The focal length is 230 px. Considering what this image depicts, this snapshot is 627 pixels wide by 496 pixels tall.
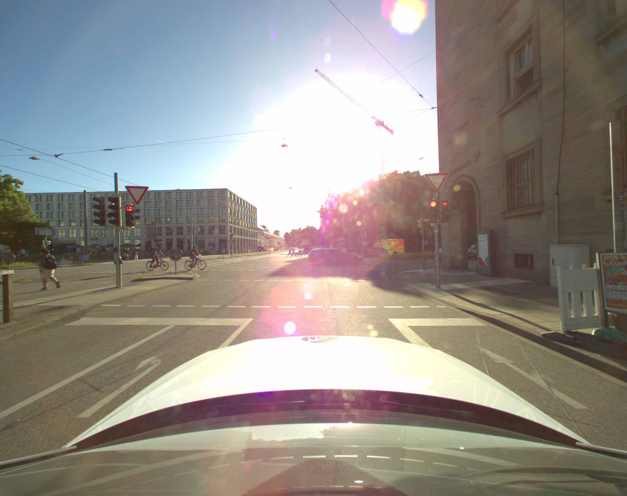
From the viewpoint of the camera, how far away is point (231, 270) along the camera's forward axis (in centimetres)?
1638

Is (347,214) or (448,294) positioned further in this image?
(347,214)

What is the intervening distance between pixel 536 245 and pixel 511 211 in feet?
5.06

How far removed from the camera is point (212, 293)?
802 cm

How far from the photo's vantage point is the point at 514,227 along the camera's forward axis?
29.5ft

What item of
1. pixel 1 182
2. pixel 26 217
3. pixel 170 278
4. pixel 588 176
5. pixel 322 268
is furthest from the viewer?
pixel 1 182

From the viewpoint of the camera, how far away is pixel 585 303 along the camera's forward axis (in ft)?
12.1

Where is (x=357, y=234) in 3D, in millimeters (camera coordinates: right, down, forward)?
(7401, -2199, 44222)

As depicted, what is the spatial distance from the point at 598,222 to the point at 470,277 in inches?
171

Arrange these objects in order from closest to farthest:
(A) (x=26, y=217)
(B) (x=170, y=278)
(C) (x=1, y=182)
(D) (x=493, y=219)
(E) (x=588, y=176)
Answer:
(E) (x=588, y=176) < (D) (x=493, y=219) < (B) (x=170, y=278) < (A) (x=26, y=217) < (C) (x=1, y=182)

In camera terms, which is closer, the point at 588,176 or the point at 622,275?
the point at 622,275

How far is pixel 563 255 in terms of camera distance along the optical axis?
6.89 metres

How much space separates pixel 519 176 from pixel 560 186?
168 cm

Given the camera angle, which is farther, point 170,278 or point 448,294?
point 170,278

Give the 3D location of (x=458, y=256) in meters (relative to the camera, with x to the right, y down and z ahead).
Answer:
(8.13, 0.56, 13.53)

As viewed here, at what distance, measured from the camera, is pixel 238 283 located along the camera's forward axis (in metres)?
10.3

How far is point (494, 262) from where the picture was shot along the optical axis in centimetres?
1003

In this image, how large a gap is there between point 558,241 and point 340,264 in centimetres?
1415

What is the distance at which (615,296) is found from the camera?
11.4 ft

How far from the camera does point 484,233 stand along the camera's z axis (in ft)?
33.2

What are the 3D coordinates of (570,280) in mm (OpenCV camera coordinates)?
(3958, 515, 3671)

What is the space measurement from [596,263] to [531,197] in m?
5.73

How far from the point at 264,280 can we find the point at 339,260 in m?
9.97
